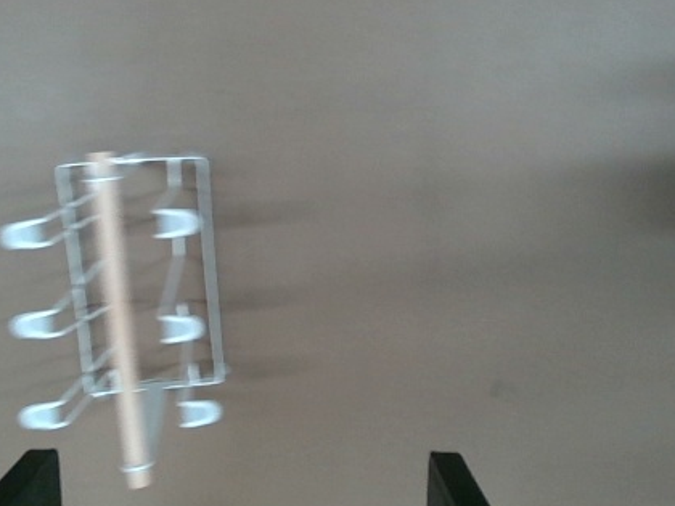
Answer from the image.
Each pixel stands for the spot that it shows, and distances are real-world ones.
dist the point at [325, 413] to the point at [542, 447]? Answer in a sentence. The estimated distance from the point at [542, 447] to the point at [325, 413] is 10.0 inches.
Please tell me the depth of the point at [319, 394] as seen from the camera. Answer in a sentence. The point at [319, 394] appears at a camera distance of 25.8 inches.
Please tell me the depth of the point at [507, 410] as seen from the camera. Tell me briefly. The depth of the point at [507, 410] is 27.6 inches.
depth of the point at [224, 132]
Answer in a sentence. As far as I can tell, the point at [224, 132] is 23.0 inches from the camera.
If I drew a straight line from the point at [110, 505] to the point at [156, 146], how long would it be? Answer in a sentence. The estimated distance from the point at [156, 146] to the point at [110, 505] is 14.9 inches.
How much distance separates the camera from the point at [325, 413]? Answer in a sentence. The camera sees the point at [325, 413] at a depth of 26.0 inches.
